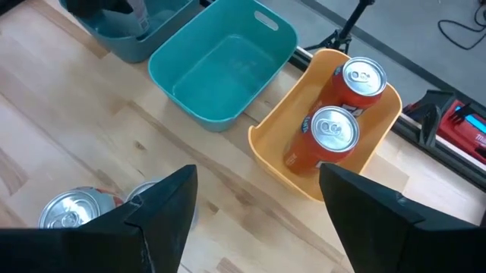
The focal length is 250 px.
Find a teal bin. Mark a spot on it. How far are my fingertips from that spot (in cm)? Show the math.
Where the fingertips would meet: at (265, 177), depth ≈ 10.9 cm
Teal bin: at (227, 64), depth ≈ 43.2 cm
Forward = object depth - fingertip depth = 43.2 - 10.9 = 32.3 cm
Right of the fingertips ≈ -3.5 cm
Down from the fingertips ≈ -14.2 cm
Distance = √(forward² + right² + down²) = √(32.3² + (-3.5)² + (-14.2)²) = 35.5 cm
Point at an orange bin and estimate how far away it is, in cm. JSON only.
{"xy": [265, 144], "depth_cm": 38.8}
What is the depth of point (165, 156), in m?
0.37
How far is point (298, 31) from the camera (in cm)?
152.9
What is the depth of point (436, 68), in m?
1.50
